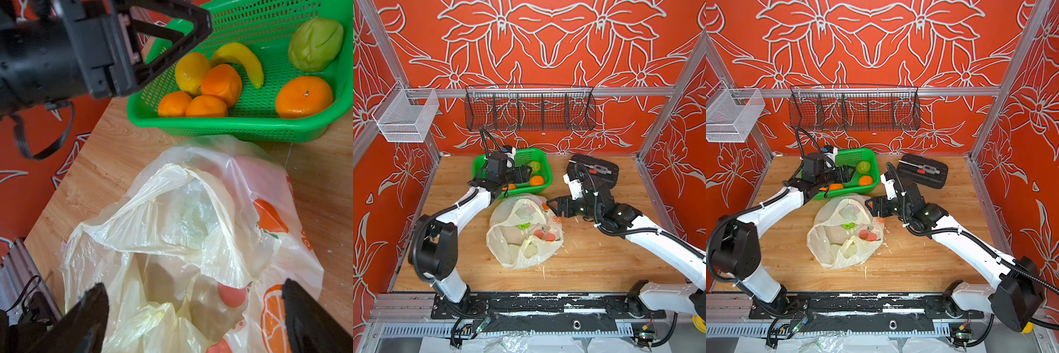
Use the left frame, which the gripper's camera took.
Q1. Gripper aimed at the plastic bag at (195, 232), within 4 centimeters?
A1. No

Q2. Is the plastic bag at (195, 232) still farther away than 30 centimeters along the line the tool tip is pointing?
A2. No

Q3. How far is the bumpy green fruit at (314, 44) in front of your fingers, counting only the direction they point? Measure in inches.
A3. 11.5 inches

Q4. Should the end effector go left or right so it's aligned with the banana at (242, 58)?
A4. Right

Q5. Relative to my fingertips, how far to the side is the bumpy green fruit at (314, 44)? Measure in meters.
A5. 0.177 meters to the right

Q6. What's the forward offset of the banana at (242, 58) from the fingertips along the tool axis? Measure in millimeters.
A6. 390 millimeters

